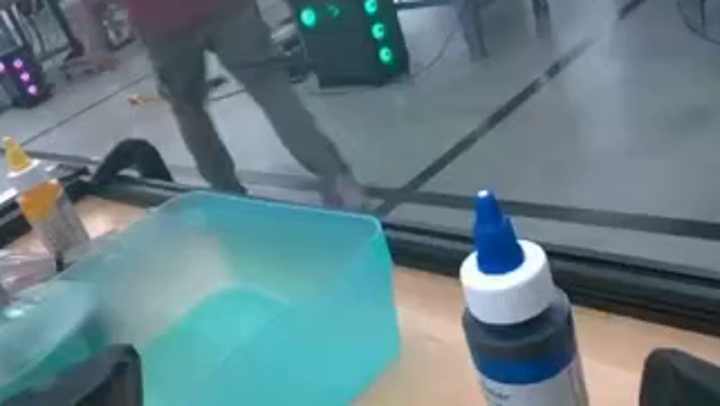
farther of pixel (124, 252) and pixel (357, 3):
pixel (357, 3)
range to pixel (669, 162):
2165 mm
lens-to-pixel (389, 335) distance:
353 mm
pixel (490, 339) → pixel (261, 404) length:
112 mm
